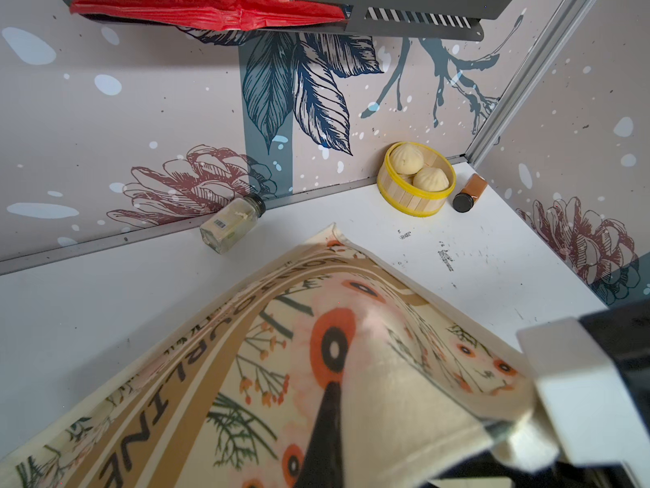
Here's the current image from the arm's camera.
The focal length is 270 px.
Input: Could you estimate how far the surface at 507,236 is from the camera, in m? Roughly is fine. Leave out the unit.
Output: 0.61
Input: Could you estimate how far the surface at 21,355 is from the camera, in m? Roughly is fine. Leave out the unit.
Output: 0.34
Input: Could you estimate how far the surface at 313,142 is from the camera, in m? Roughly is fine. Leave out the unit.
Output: 0.53
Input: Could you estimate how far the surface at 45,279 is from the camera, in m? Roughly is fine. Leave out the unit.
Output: 0.40
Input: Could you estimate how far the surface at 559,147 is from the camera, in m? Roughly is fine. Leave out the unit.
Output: 0.60
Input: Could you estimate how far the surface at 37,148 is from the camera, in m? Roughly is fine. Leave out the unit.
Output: 0.34
